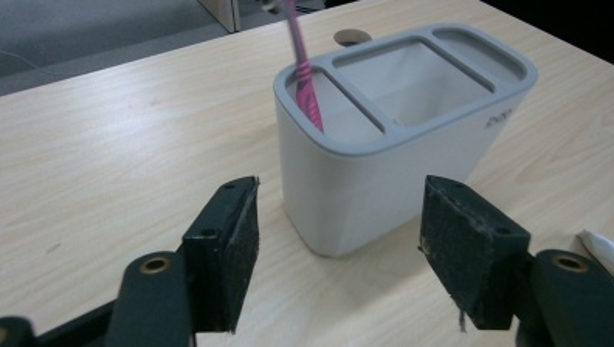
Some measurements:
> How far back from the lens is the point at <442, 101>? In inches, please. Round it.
Its depth is about 9 in.
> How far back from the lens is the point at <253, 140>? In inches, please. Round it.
Its depth is about 12 in.
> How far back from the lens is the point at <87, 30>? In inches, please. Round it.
Its depth is about 64 in.
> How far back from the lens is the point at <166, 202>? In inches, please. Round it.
Its depth is about 10 in.
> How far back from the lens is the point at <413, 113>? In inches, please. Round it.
Its depth is about 10 in.
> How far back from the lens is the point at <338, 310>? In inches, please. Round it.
Its depth is about 8 in.
